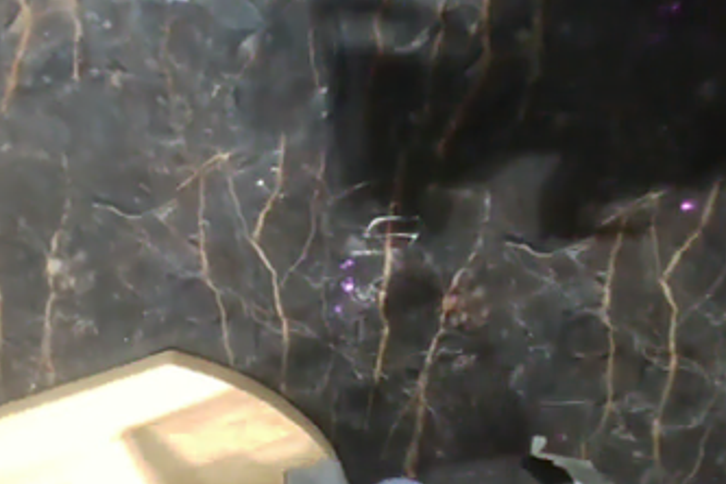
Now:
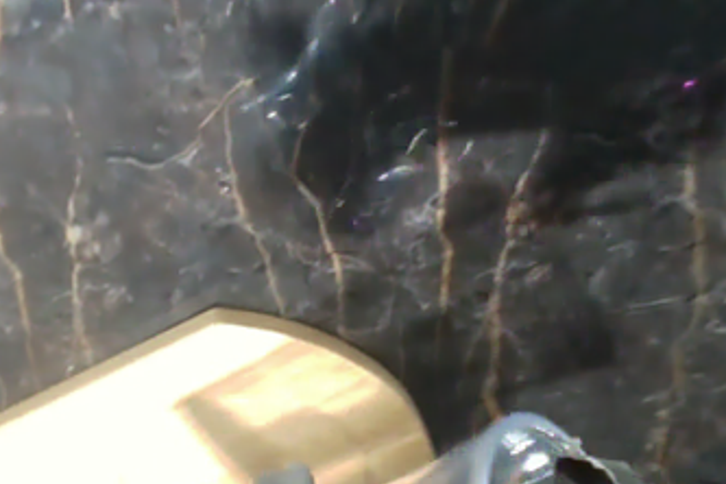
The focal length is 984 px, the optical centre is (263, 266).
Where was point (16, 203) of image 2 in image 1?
[6, 232]
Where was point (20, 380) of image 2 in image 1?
out of view
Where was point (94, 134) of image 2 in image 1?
[84, 181]
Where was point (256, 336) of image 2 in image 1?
[204, 382]
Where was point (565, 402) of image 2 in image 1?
[477, 482]
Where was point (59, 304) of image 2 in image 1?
[32, 327]
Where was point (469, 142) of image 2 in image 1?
[414, 236]
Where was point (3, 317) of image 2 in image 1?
out of view
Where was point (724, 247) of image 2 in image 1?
[634, 361]
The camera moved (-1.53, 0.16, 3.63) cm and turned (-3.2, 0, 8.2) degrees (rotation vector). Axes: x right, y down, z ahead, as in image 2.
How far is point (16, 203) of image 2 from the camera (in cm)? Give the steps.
Same point in image 1: (6, 232)
Lens distortion: small
Corrected for the turn = (6, 232) rotated by (3.2, 0, -8.2) degrees = (-1, 214)
Disparity in x = -1 − 16 = -17 px
Pixels from centre = -1 − 263 = -264 px
Depth = (focal length × move right − pixels from centre × move ahead) / disparity = (984 × (-1.53) − (-264) × 3.63) / (-17) = (-1505.52 − (-958.32)) / (-17) = -547.2 / (-17) = 32.2 cm
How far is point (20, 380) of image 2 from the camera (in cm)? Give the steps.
Same point in image 1: out of view, so can't triangulate
Estimated depth ≈ 36.2 cm
